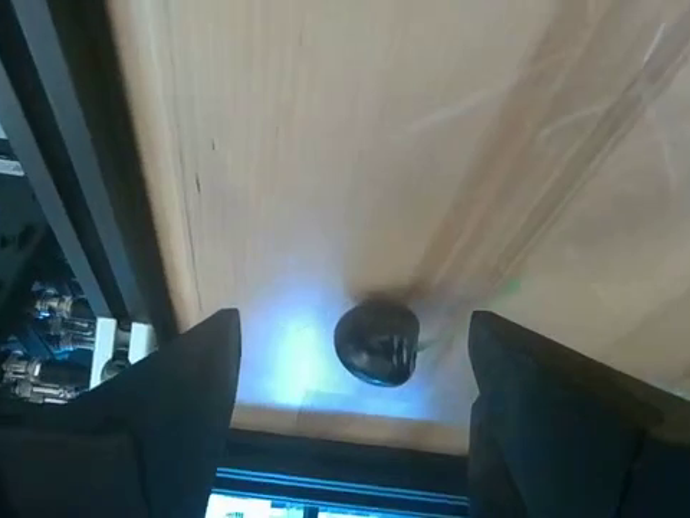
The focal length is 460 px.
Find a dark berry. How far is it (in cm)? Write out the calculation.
Location: (377, 343)
Endpoints: (362, 381), (394, 300)
Size in the image = sqrt((394 - 362)^2 + (381 - 300)^2) = 87 px
Real size: about 2.4 cm
Depth = focal length * real size / size in the image = 460 * 2.4 / 87 = 12.7 cm
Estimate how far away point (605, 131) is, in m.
0.084
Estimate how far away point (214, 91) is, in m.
0.084
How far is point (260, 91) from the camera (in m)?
0.083
